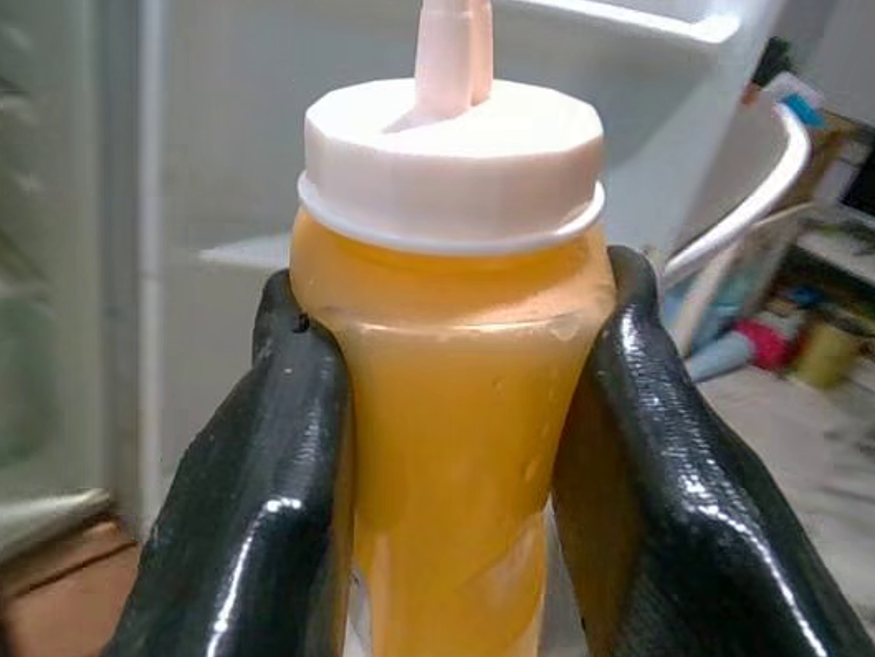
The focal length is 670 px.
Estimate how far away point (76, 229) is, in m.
0.544
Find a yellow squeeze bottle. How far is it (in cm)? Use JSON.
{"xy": [450, 250], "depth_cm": 6.4}
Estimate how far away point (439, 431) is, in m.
0.071
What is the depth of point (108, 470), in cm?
67.2
